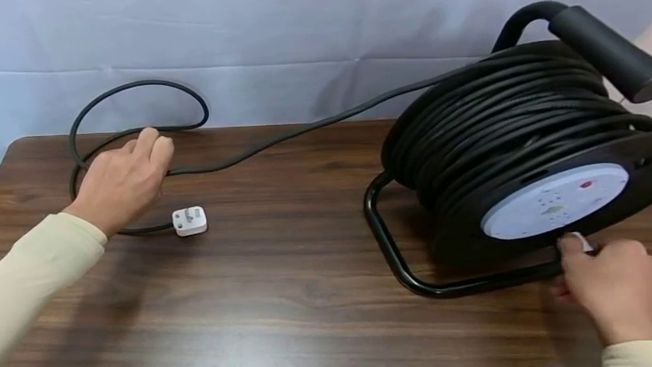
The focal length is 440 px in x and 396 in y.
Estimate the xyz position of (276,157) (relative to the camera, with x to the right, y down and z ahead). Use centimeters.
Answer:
(-8.1, -4.7, 72.5)

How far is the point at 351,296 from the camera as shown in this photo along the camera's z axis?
0.57 m

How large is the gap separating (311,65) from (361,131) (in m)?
0.17

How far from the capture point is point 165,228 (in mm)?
609

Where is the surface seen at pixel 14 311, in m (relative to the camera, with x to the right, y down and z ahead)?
(-0.263, 0.122, 0.325)

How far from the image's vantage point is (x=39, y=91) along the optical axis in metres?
0.63

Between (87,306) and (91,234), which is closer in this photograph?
(91,234)

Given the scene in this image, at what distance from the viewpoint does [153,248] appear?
23.38 inches

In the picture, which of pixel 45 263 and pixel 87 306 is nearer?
pixel 45 263

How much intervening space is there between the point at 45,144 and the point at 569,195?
2.622 ft

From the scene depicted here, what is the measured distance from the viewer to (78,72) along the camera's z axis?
1.978ft

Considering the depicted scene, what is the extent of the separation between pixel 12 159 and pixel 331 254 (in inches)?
24.10

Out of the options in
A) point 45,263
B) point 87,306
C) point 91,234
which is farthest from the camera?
point 87,306

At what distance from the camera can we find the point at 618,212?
0.53 metres

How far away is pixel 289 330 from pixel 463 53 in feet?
1.54

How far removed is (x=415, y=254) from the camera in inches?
23.90

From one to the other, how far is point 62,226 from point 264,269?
279mm

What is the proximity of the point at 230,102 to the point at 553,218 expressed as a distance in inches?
17.46

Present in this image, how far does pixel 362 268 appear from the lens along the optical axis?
0.60m

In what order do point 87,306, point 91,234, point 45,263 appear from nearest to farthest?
point 45,263, point 91,234, point 87,306

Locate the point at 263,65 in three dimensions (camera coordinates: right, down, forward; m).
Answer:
(-0.089, -0.187, 0.636)

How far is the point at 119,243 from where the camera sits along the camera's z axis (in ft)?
1.94
